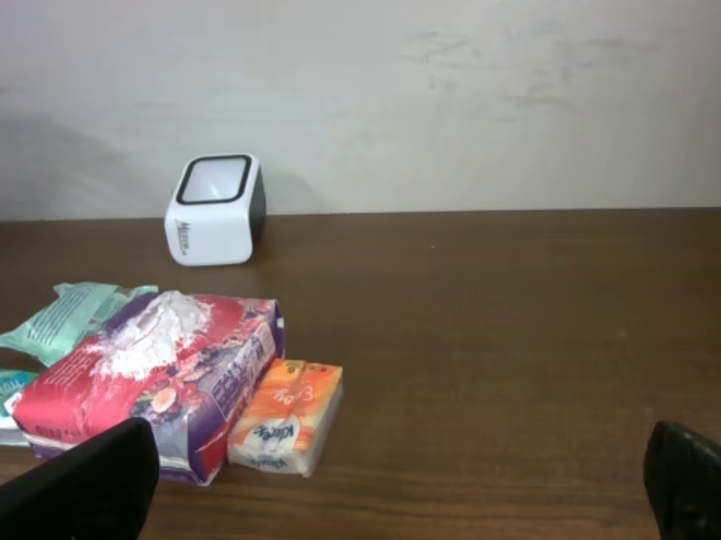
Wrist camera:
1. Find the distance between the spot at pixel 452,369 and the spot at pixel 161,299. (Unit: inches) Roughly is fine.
Straight line: 8 inches.
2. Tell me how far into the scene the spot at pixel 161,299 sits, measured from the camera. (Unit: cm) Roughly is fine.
Roughly 35 centimetres.
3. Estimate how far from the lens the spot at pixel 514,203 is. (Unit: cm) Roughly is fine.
It's about 61 centimetres away.
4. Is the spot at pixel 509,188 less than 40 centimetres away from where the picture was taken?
No
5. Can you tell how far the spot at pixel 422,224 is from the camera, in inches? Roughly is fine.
The camera is 23 inches from the spot at pixel 422,224.
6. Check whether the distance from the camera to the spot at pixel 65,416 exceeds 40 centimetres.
No
